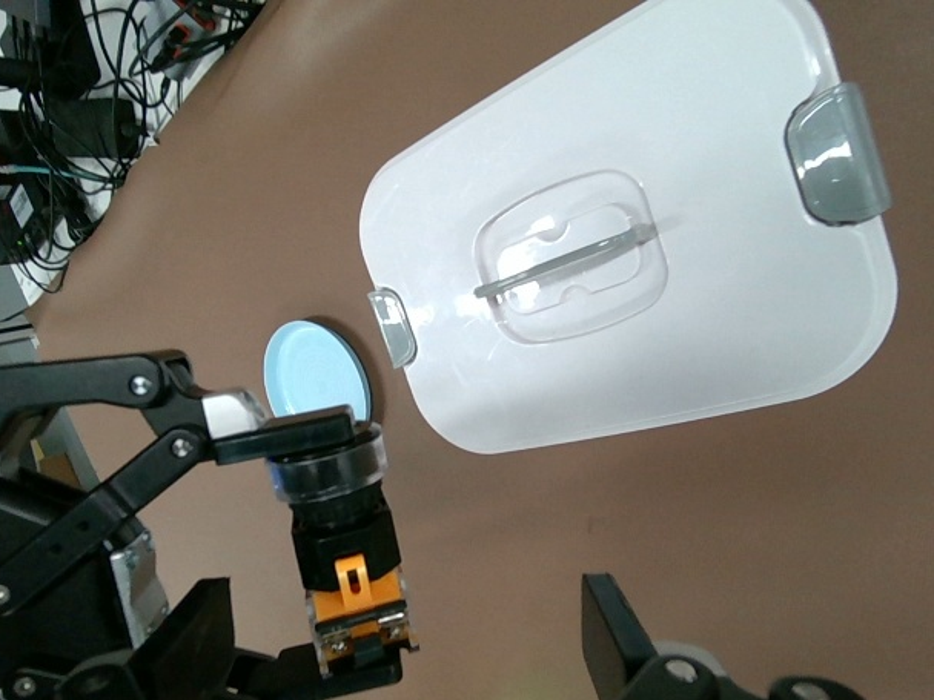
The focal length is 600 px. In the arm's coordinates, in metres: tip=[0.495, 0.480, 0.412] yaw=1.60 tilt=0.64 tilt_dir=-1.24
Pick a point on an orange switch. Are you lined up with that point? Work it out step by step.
Orange switch: at (343, 538)
Spot straight below the gripper: (668, 364)
Offset right in the picture ~ -0.027 m
Offset up in the picture ~ 0.004 m
Picture right, in the arm's axes = (cos(yaw), sin(yaw)) = (cos(1.60), sin(1.60)) = (-0.029, 1.000)
Picture up, in the arm's axes = (-sin(yaw), cos(yaw)) = (-1.000, -0.029)
Move = offset right * picture right + offset up * picture up = -0.027 * (-0.029, 1.000) + 0.004 * (-1.000, -0.029) = (-0.003, -0.027) m
Target = tip + move = (0.495, 0.480) + (-0.003, -0.027) = (0.492, 0.453) m
Length of the move = sqrt((-0.003)**2 + (-0.027)**2) = 0.027 m
Lined up (within 0.02 m)? 0.027 >= 0.02, so no
